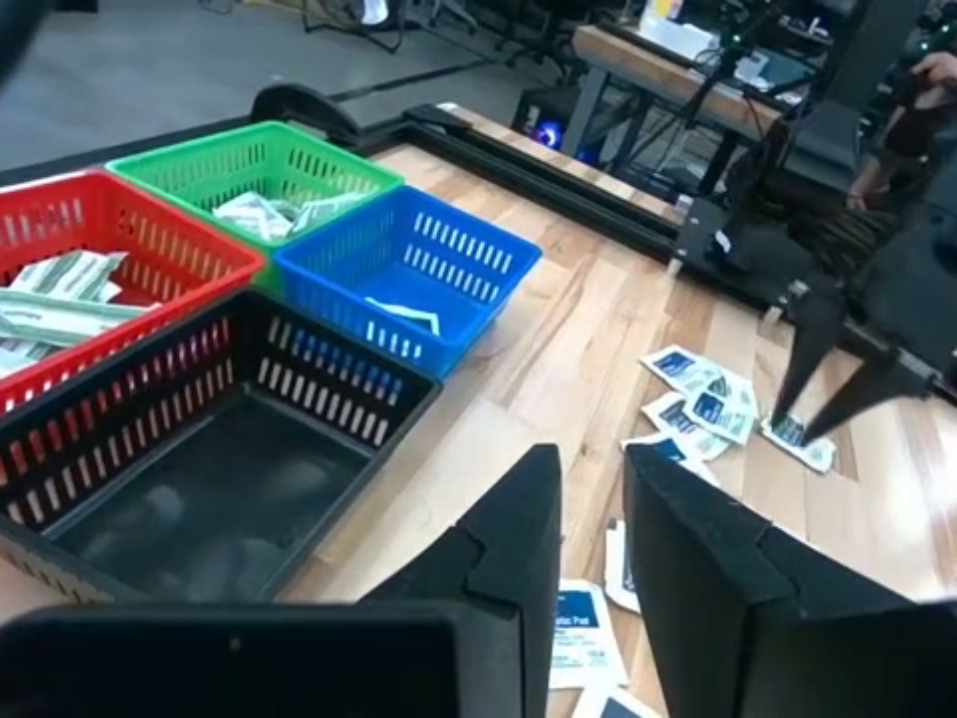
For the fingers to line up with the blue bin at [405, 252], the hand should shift 10.7 cm left.
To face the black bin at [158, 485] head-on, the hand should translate 17.0 cm left and 8.5 cm down.
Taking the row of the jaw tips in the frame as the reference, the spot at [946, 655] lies below it.
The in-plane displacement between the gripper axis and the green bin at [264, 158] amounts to 20.9 cm left and 3.7 cm up.
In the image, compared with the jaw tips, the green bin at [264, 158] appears higher.
